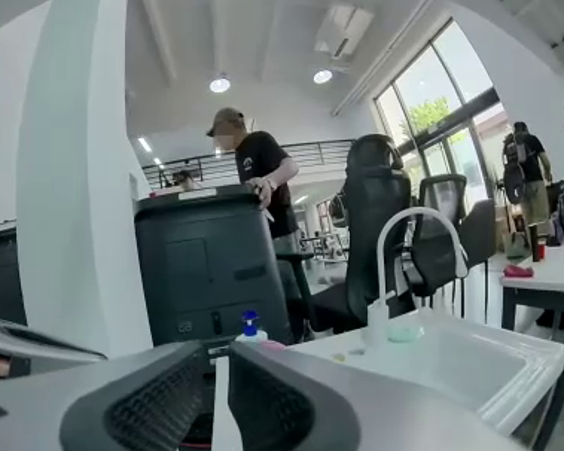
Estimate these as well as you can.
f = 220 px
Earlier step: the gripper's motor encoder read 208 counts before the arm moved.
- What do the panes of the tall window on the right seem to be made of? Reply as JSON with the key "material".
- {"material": "glass"}
- how far away is the faucet located at (383,262) from the camera in this shot
- 60 cm
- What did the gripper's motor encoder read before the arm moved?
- It read 208 counts.
- Which object lies further away from the lens, the point at (317,225) or the point at (329,32)?
- The point at (317,225)
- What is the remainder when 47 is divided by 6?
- The remainder is 5, because 6 times 7 is 42 and 47 minus 42 is 5.
- From where the camera is, is the point at (299,39) the more distant one compared to the point at (31,107)? (Y/N)
- Y
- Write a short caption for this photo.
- A man in a cap stands behind a large dark panel in a bright, high-ceilinged workspace.
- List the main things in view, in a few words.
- People, office chairs, sink, faucet, large black panel, windows, ceiling lights
